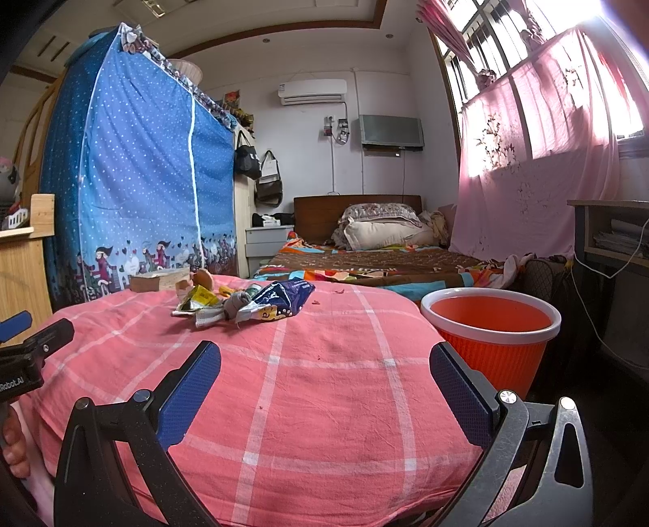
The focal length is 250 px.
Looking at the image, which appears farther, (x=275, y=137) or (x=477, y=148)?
(x=275, y=137)

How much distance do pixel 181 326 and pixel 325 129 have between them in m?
2.885

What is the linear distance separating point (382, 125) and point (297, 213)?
1.427 m

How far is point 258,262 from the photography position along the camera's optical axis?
2377 millimetres

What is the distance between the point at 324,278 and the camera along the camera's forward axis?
0.804 metres

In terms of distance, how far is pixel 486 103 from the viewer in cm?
116.2

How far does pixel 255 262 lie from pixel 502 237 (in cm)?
208.8

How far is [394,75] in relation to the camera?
237.1cm

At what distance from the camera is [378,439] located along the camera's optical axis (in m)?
0.141

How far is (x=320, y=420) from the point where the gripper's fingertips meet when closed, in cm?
7.7

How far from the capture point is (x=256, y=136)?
8.576ft

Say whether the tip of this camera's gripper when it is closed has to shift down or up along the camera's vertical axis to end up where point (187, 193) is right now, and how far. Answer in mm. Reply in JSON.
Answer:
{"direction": "up", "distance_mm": 460}

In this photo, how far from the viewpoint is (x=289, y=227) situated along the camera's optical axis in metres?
2.420

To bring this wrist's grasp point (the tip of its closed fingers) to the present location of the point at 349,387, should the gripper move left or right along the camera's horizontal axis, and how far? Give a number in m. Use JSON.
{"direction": "right", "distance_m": 0.021}

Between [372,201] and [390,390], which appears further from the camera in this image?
[372,201]

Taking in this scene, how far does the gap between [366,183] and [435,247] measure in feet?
3.776

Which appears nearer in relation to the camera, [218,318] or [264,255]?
[218,318]

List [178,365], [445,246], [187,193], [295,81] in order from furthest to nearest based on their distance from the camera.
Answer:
1. [295,81]
2. [445,246]
3. [187,193]
4. [178,365]

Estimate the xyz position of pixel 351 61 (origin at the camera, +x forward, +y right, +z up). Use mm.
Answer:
(2362, 382, 2693)

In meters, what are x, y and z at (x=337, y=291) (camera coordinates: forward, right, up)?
(0.408, 0.026, -0.033)

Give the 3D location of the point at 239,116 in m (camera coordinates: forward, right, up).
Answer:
(2.204, -0.882, 1.660)

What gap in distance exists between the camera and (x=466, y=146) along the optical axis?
1544 millimetres

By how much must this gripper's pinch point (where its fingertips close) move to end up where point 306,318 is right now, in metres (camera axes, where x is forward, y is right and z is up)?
(0.159, -0.019, -0.019)

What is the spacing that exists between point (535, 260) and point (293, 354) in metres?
0.924

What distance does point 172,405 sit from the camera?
63mm

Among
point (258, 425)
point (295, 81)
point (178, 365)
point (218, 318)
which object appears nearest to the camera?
point (258, 425)

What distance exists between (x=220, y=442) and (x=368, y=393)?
119 mm
